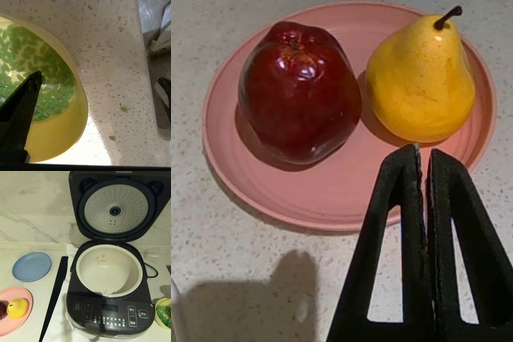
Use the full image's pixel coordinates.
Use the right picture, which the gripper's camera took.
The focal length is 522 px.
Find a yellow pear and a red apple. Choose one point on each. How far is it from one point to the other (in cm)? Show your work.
Yellow pear: at (421, 80), depth: about 29.7 cm
Red apple: at (297, 93), depth: about 28.2 cm
Offset in the image plane: about 7.0 cm
Depth offset = 29.7 - 28.2 = 1.5 cm
Straight-line distance = sqrt(offset in the image plane^2 + depth offset^2) = sqrt(7.0^2 + 1.5^2) = 7.2 cm
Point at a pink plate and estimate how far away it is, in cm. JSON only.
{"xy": [333, 190], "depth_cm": 32.9}
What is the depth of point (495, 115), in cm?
34.0
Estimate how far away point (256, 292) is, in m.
0.30
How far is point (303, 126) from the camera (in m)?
0.29
